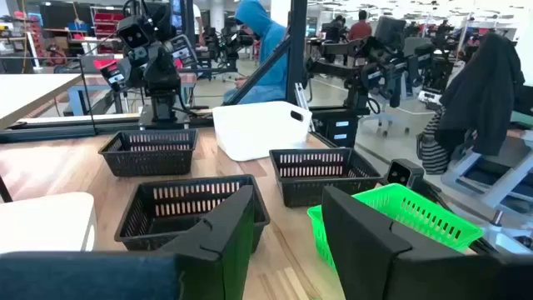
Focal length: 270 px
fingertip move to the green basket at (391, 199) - right by 15.5 cm, down by 12.7 cm and forward by 22.1 cm
